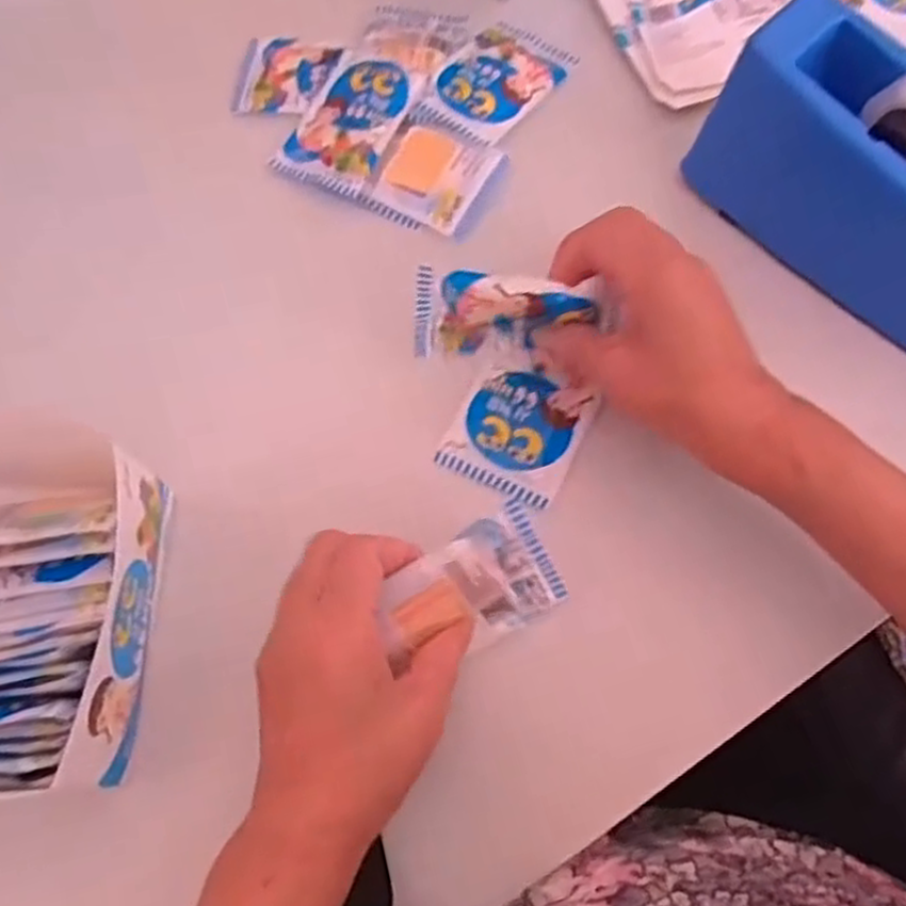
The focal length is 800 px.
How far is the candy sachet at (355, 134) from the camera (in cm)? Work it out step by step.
Opposite edges: (390, 58), (315, 182)
True size ≈ 8.7 cm
Size in pixels = √((390 − 315)² + (182 − 58)²) = 145 px
Depth = focal length × true size / size in pixels = 800 × 8.7 / 145 = 48.0 cm
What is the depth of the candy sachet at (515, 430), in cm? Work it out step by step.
Opposite edges: (543, 372), (488, 487)
True size ≈ 6.6 cm
Size in pixels = √((543 − 488)² + (487 − 372)²) = 127 px
Depth = focal length × true size / size in pixels = 800 × 6.6 / 127 = 41.6 cm
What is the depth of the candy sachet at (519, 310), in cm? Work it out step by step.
Opposite edges: (414, 311), (602, 310)
True size ≈ 9.2 cm
Size in pixels = √((602 − 414)² + (311 − 310)²) = 188 px
Depth = focal length × true size / size in pixels = 800 × 9.2 / 188 = 39.1 cm
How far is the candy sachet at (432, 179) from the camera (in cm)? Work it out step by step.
Opposite edges: (456, 133), (405, 225)
True size ≈ 6.2 cm
Size in pixels = √((456 − 405)² + (225 − 133)²) = 105 px
Depth = focal length × true size / size in pixels = 800 × 6.2 / 105 = 47.2 cm
